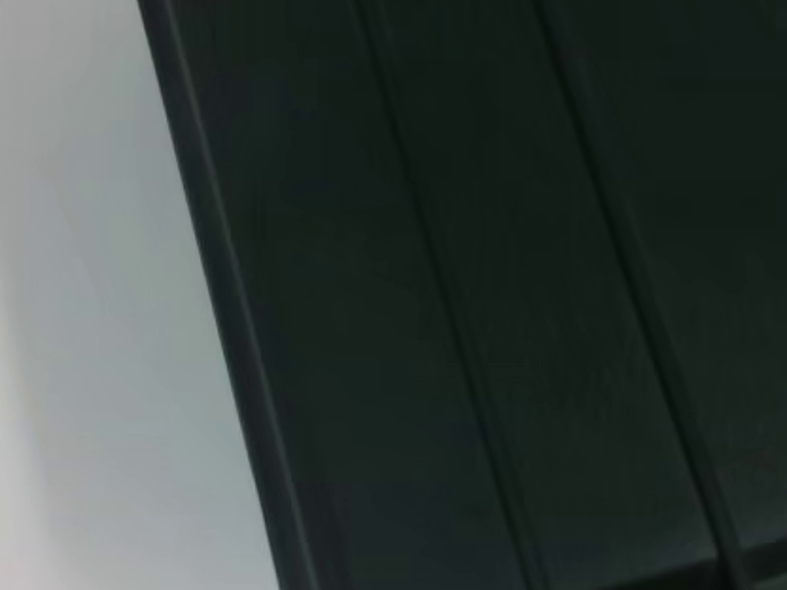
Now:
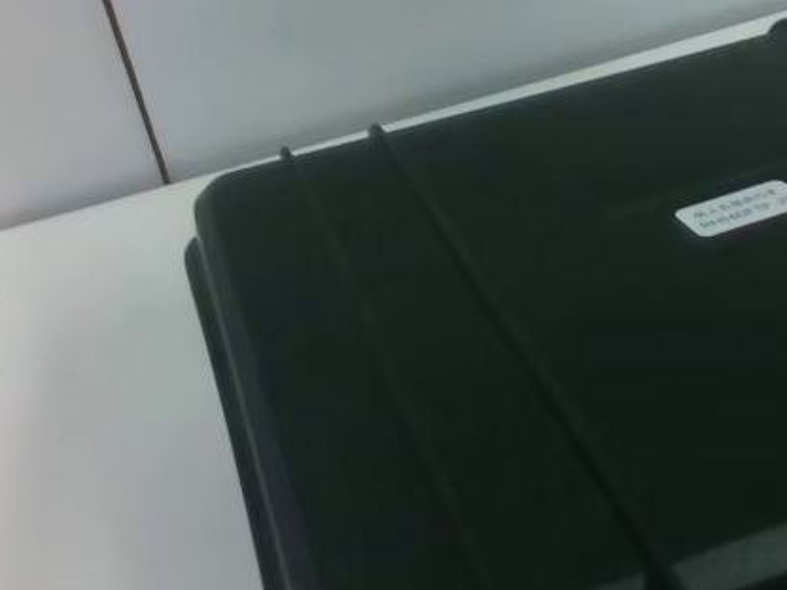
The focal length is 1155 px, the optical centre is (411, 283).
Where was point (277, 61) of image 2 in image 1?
out of view
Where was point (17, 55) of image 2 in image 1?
out of view
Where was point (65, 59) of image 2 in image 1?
out of view
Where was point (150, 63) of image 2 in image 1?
out of view
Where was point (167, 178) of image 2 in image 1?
out of view
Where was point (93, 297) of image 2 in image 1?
out of view
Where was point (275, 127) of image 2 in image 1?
out of view
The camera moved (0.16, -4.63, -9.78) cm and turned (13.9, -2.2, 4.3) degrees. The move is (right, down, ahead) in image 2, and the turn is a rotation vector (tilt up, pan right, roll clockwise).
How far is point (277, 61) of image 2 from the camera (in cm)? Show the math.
In image 1: out of view, so can't triangulate
Depth ≈ 40.4 cm
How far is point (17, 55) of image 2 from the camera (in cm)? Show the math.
In image 1: out of view, so can't triangulate
Depth ≈ 36.1 cm
